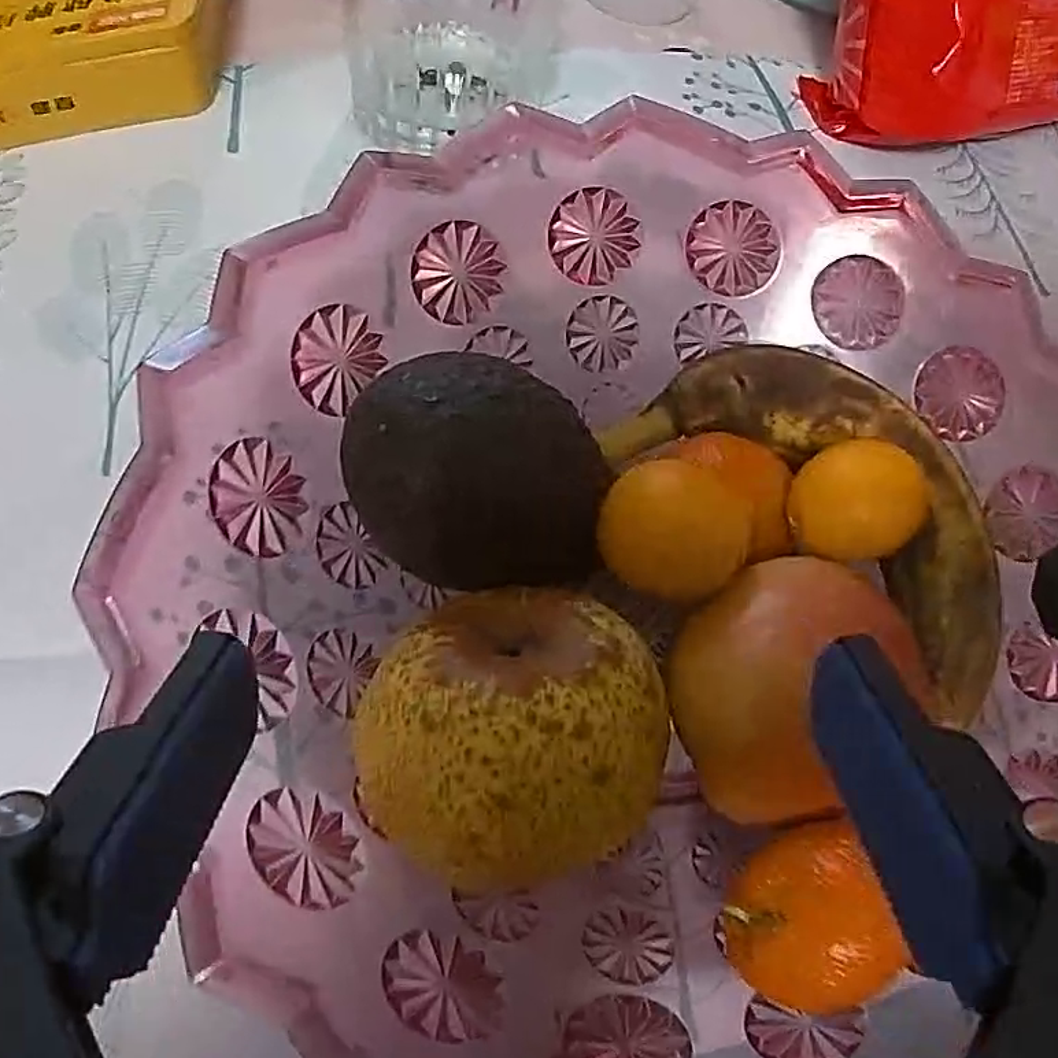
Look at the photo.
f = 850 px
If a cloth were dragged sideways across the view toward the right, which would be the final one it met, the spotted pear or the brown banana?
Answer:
the brown banana
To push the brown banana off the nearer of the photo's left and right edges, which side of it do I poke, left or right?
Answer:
left
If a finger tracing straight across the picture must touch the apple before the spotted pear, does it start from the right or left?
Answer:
right
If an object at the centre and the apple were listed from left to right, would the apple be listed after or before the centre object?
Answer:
after
